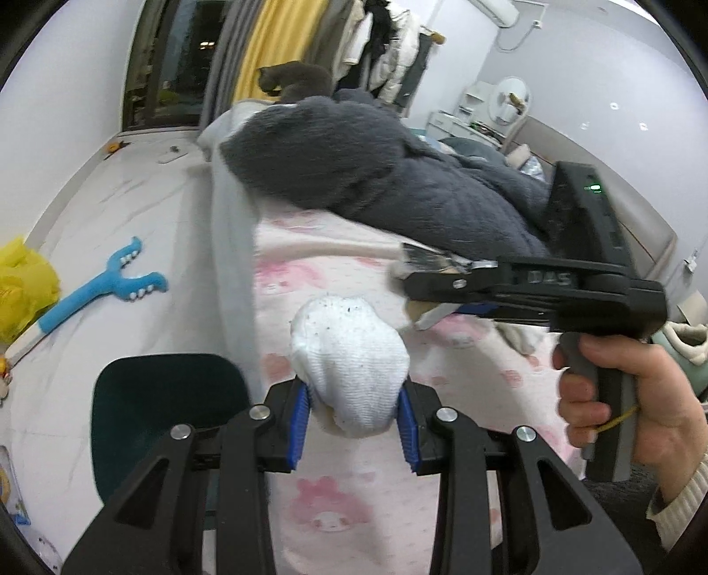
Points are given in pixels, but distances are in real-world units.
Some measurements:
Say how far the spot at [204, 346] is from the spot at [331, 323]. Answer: Just about 62.6 cm.
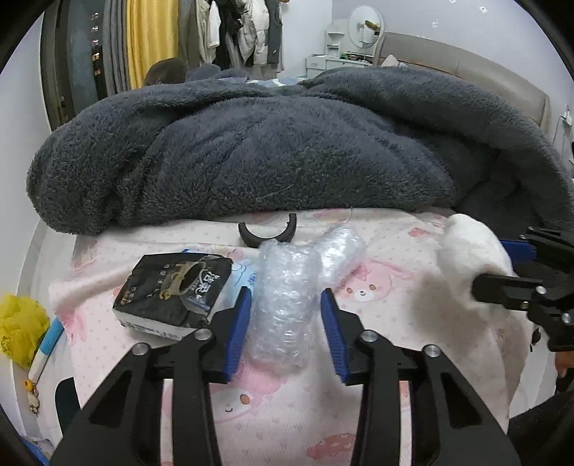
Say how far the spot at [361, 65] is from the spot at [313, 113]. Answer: Just about 193.1 cm.
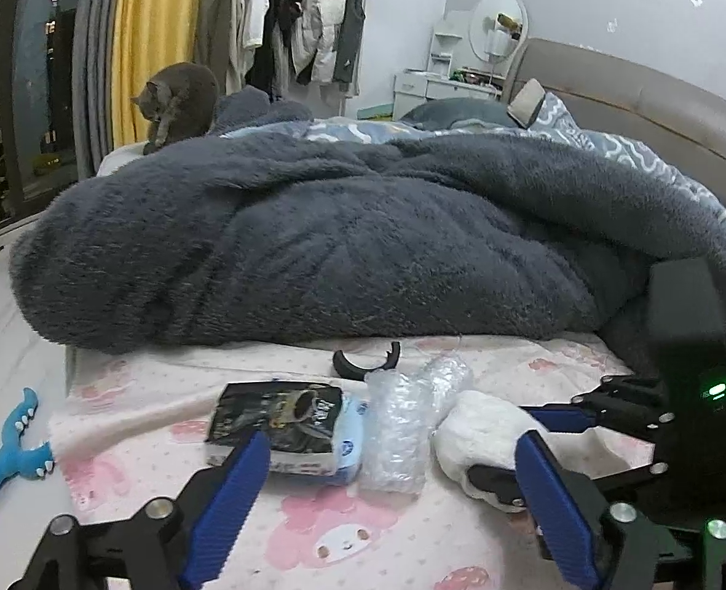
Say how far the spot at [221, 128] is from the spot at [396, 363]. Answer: Just about 54.3 cm.
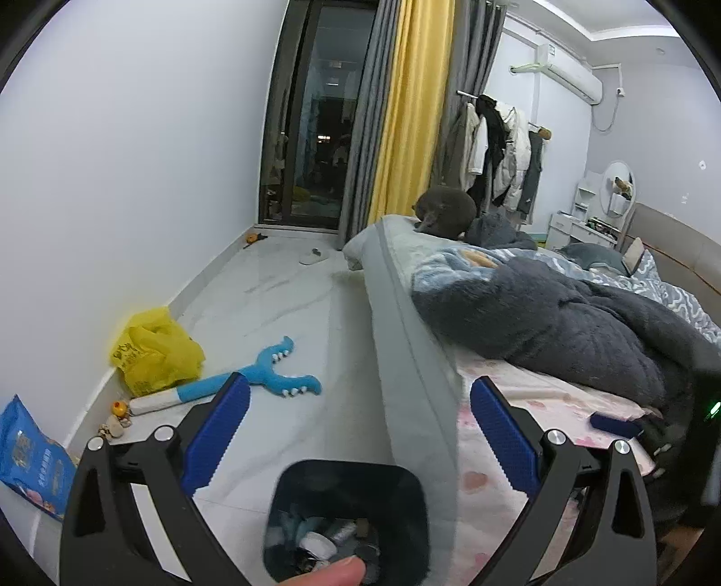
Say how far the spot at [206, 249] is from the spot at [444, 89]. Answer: Just about 193.7 cm.
